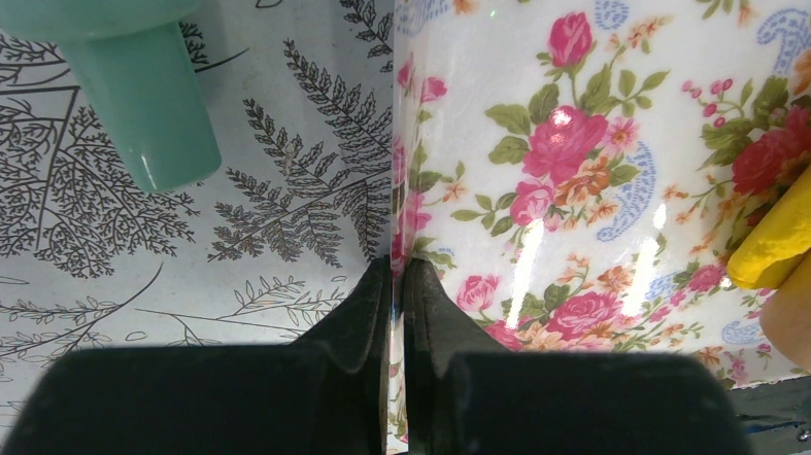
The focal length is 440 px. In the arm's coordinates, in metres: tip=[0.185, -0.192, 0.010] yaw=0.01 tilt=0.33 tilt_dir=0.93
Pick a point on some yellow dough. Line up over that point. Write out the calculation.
Yellow dough: pixel (807, 214)
Where the gripper would land: (402, 266)
Error right in the picture ≈ 0.133 m
Error up in the picture ≈ 0.018 m
Picture right, in the arm's axes = (cos(yaw), sin(yaw)) = (cos(0.01), sin(0.01)) = (1.000, 0.010)
Picture up, in the arm's axes = (-sin(yaw), cos(yaw)) = (-0.010, 1.000)
Move = error right * picture right + error up * picture up = 0.133 * (1.000, 0.010) + 0.018 * (-0.010, 1.000) = (0.133, 0.019) m
Target = tip + move = (0.185, -0.192) + (0.133, 0.019) = (0.318, -0.173) m
Length of the move = sqrt(0.133^2 + 0.019^2) = 0.134 m
Lined up before moving (within 0.02 m)? 0.134 >= 0.02, so no
